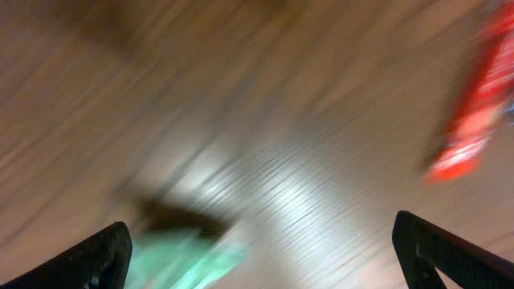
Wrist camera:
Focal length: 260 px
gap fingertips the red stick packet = 19.9 cm.
